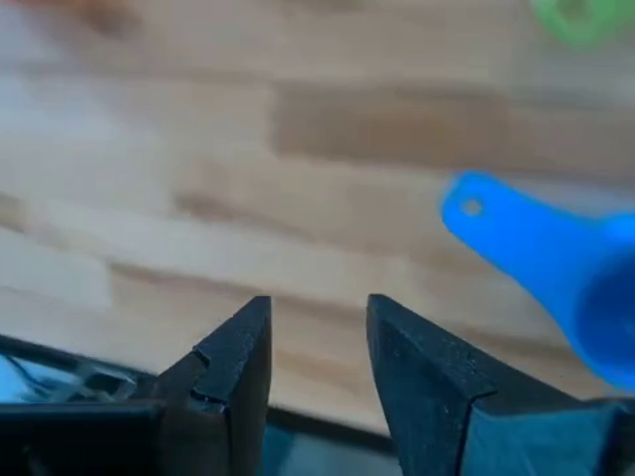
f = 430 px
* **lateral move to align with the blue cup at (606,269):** 12.3 centimetres to the right.
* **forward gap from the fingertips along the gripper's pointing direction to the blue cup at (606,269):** 6.6 centimetres.
